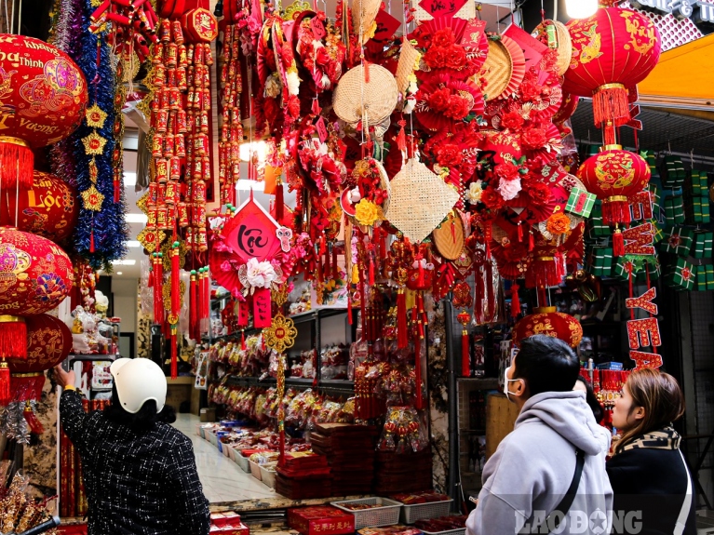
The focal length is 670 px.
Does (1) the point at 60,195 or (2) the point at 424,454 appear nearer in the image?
(1) the point at 60,195

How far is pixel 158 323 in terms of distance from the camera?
329 centimetres

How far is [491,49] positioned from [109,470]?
95.2 inches

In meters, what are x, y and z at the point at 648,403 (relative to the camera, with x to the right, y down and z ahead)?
(0.90, 0.43, 2.17)

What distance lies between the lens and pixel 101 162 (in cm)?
251

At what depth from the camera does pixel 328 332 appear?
6844 millimetres

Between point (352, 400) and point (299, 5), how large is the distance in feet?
10.0

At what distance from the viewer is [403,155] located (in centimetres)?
304

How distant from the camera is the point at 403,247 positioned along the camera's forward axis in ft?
11.9

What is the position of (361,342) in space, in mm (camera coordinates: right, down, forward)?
(28, 609, 5384)

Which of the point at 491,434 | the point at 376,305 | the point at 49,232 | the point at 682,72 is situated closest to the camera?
the point at 49,232

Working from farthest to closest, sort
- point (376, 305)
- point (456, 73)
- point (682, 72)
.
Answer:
1. point (376, 305)
2. point (682, 72)
3. point (456, 73)

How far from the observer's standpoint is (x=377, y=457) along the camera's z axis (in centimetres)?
470

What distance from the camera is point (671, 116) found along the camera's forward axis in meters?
4.41

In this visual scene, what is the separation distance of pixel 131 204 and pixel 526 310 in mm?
4753

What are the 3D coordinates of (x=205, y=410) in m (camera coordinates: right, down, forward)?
(-2.25, 2.12, 9.62)

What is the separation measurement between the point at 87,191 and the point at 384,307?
2.96 m

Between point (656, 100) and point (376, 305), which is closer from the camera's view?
point (656, 100)

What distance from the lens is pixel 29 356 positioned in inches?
88.3

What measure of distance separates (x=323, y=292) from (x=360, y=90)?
125 centimetres

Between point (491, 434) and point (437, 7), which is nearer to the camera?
point (437, 7)

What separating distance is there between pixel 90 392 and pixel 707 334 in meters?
5.04

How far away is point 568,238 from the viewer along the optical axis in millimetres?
3380
